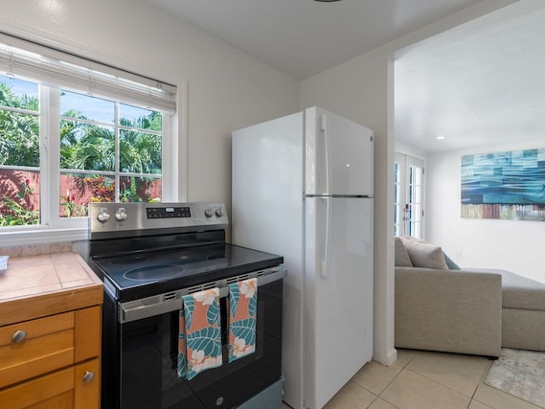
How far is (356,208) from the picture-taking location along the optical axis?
1.76 metres

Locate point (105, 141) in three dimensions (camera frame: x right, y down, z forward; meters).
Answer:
(-0.99, -0.37, 1.68)

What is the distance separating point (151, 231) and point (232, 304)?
2.32 feet

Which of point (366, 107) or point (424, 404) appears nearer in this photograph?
point (424, 404)

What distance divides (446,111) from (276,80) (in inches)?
84.5

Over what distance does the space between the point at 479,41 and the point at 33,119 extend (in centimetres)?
273

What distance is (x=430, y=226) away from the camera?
5.57 meters

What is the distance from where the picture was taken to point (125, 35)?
5.20 ft

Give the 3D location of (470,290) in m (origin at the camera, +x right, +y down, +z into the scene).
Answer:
(1.52, 0.66, 2.08)

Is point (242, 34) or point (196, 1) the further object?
point (242, 34)

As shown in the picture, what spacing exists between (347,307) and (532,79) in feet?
8.31

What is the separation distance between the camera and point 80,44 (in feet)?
4.72

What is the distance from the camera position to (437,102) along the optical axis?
9.48 ft

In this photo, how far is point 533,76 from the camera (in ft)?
7.37

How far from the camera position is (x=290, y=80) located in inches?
100

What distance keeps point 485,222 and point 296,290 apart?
4.87 metres

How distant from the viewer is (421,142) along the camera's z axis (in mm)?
4707

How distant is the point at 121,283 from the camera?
3.30 ft

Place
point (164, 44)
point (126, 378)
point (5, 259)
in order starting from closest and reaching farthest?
point (126, 378) < point (5, 259) < point (164, 44)

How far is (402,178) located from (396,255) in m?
2.99

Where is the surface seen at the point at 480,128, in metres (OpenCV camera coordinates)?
(2.93, -1.07, 3.81)

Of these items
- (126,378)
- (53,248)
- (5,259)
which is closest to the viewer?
(126,378)
